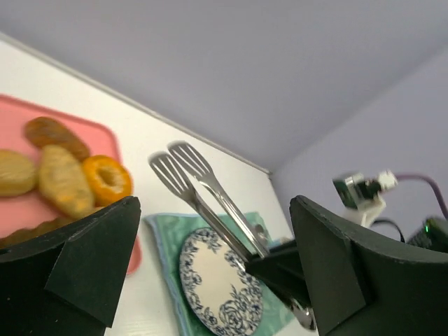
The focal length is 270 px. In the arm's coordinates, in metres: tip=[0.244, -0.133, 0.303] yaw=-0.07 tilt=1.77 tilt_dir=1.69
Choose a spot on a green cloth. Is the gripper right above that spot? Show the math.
Green cloth: pixel (171, 227)
Spot straight below the gripper: below the picture
Error right in the picture ≈ 0.116 m
Error up in the picture ≈ 0.241 m
Picture right, in the arm's axes = (cos(yaw), sin(yaw)) = (cos(-0.07), sin(-0.07)) = (0.998, -0.070)
Picture up, in the arm's axes = (-sin(yaw), cos(yaw)) = (0.070, 0.998)
Move = error right · picture right + error up · picture up = 0.116 · (0.998, -0.070) + 0.241 · (0.070, 0.998) = (0.133, 0.232) m
Goal = tip + move = (0.244, -0.133) + (0.133, 0.232) = (0.377, 0.099) m
Distance to move = √(0.133² + 0.232²) = 0.267 m
Lined up (within 0.02 m)? 0.267 ≥ 0.02, so no
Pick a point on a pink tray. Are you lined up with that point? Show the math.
Pink tray: pixel (16, 112)
Spot straight below the gripper: below the picture
Error right in the picture ≈ -0.194 m
Error up in the picture ≈ 0.294 m
Picture right, in the arm's axes = (cos(yaw), sin(yaw)) = (cos(-0.07), sin(-0.07)) = (0.998, -0.070)
Picture up, in the arm's axes = (-sin(yaw), cos(yaw)) = (0.070, 0.998)
Move = error right · picture right + error up · picture up = -0.194 · (0.998, -0.070) + 0.294 · (0.070, 0.998) = (-0.173, 0.307) m
Goal = tip + move = (0.244, -0.133) + (-0.173, 0.307) = (0.071, 0.174) m
Distance to move = √((-0.173)² + 0.307²) = 0.352 m
Lined up (within 0.02 m)? 0.352 ≥ 0.02, so no
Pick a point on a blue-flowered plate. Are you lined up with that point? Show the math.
Blue-flowered plate: pixel (222, 295)
Spot straight below the gripper: below the picture
Error right in the picture ≈ 0.260 m
Error up in the picture ≈ 0.171 m
Picture right, in the arm's axes = (cos(yaw), sin(yaw)) = (cos(-0.07), sin(-0.07)) = (0.998, -0.070)
Picture up, in the arm's axes = (-sin(yaw), cos(yaw)) = (0.070, 0.998)
Move = error right · picture right + error up · picture up = 0.260 · (0.998, -0.070) + 0.171 · (0.070, 0.998) = (0.271, 0.152) m
Goal = tip + move = (0.244, -0.133) + (0.271, 0.152) = (0.515, 0.019) m
Distance to move = √(0.271² + 0.152²) = 0.311 m
Lined up (within 0.02 m)? 0.311 ≥ 0.02, so no
